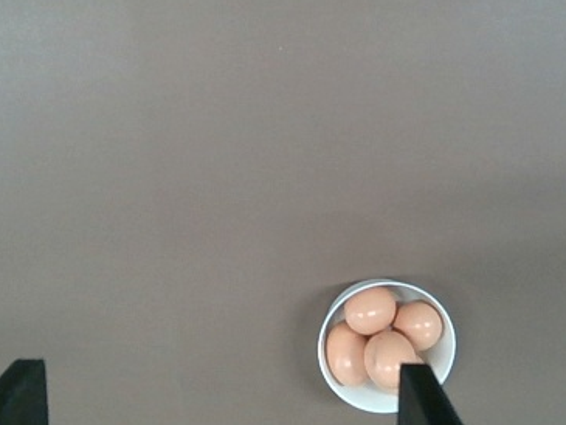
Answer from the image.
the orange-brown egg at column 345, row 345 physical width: 3.2cm
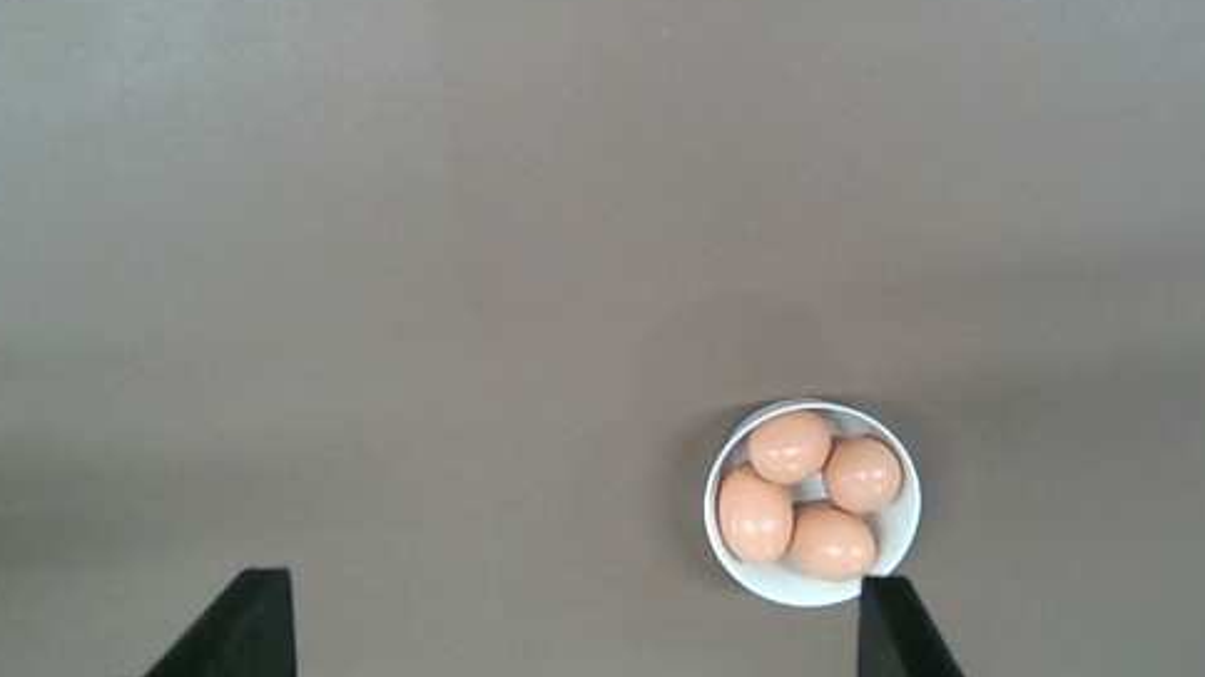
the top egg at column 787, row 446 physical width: 4.6cm
